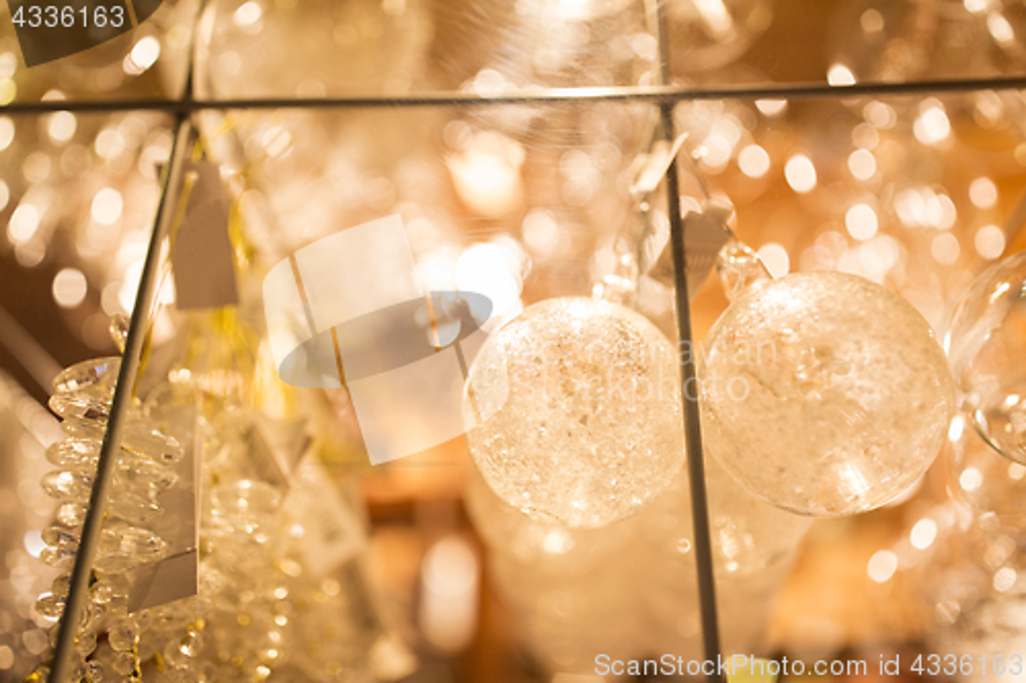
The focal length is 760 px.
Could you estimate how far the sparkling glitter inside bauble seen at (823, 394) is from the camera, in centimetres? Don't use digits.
twenty-four centimetres
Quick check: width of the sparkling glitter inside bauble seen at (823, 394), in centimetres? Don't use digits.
eight centimetres
